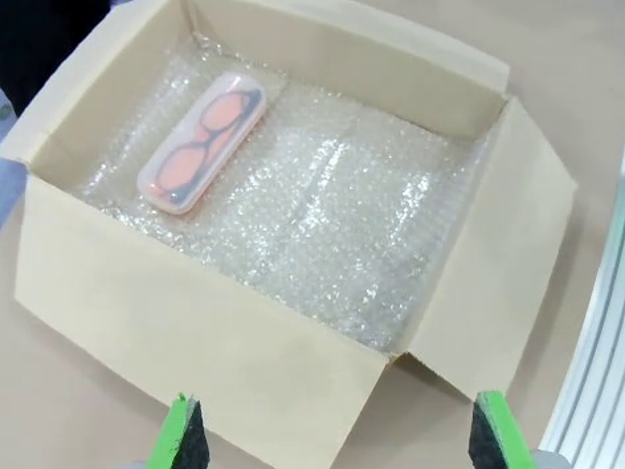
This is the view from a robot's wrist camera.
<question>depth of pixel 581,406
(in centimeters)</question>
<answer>51.6 cm.</answer>
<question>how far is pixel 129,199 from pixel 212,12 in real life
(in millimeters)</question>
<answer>221 mm.</answer>
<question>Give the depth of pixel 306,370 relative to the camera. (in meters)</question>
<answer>0.323 m.</answer>
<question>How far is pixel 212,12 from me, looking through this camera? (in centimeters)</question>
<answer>48.0 cm.</answer>
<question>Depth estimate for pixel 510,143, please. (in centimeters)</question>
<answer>37.2 cm.</answer>
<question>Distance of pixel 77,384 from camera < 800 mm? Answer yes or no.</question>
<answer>Yes.</answer>
